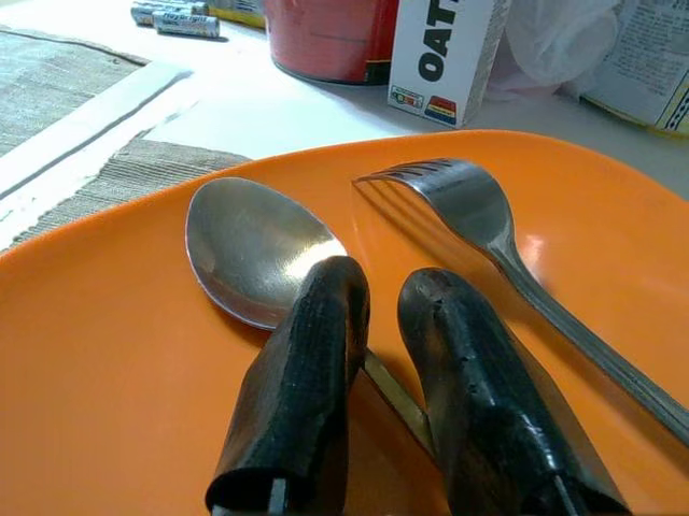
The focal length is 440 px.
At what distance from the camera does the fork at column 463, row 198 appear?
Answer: 0.137 m
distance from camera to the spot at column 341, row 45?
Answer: 0.241 m
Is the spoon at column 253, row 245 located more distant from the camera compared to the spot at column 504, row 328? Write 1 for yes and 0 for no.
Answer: 1
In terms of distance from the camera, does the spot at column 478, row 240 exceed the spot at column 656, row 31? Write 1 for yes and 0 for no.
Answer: 0
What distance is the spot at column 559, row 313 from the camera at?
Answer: 0.119 m
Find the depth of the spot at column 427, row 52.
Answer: 0.209 m
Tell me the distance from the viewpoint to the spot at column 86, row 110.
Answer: 0.202 m
